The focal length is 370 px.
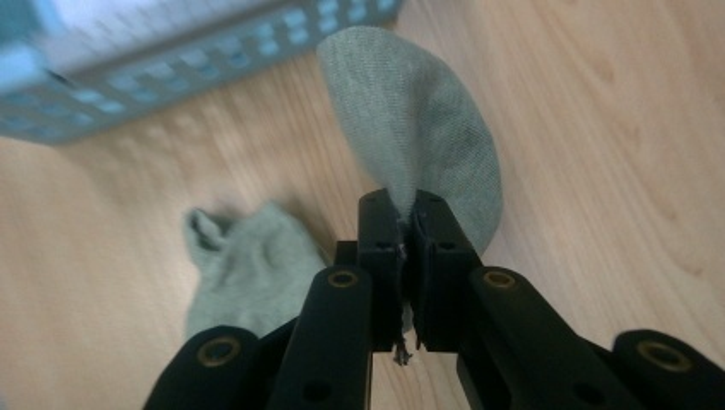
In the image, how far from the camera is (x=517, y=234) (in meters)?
0.200

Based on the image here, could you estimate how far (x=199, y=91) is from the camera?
0.186 meters

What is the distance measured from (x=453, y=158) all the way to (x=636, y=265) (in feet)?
0.460

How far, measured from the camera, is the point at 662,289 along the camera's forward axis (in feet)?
0.676

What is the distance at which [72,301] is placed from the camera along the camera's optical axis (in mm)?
179

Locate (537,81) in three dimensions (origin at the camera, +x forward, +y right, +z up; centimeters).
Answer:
(20.5, 9.8, 6.9)

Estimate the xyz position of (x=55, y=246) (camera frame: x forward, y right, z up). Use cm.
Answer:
(18.0, -14.9, -2.1)

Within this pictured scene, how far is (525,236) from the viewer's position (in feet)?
0.657

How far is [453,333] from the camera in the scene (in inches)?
3.15

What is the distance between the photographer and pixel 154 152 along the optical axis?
7.32 inches

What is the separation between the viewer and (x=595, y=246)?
0.668 ft

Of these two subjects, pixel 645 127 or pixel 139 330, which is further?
pixel 645 127

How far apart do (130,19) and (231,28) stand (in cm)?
2.9

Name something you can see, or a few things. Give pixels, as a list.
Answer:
- grey-green cotton sock (416,128)

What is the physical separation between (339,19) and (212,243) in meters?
0.119

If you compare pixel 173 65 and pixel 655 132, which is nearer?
pixel 173 65

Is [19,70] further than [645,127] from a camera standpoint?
No

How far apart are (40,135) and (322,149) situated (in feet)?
0.414
